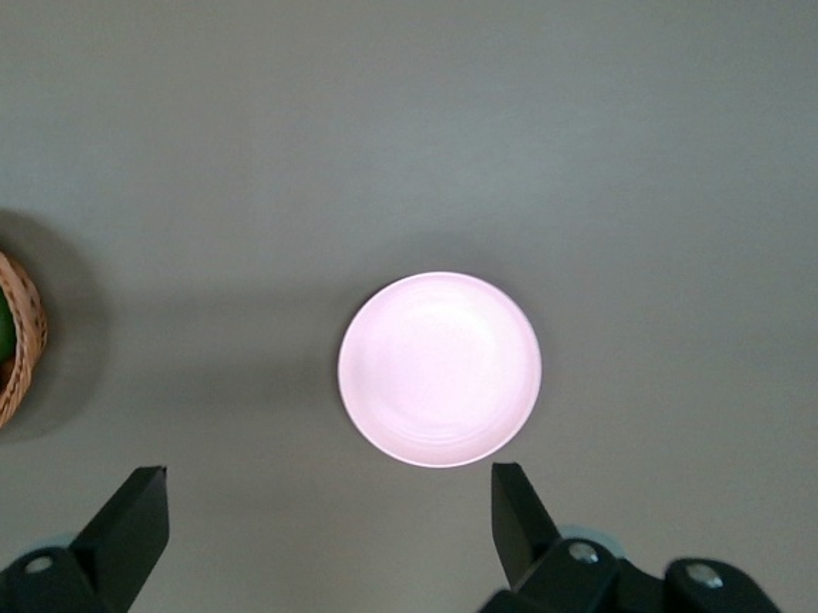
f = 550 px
Is the pink plate @ (440, 350) found on the right side of the jaws from the camera's view? Answer in JSON.
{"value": true}
how far ahead of the gripper tips is the pink plate @ (440, 350) along its axis
Answer in metres. Answer in JSON.
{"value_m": 0.388}
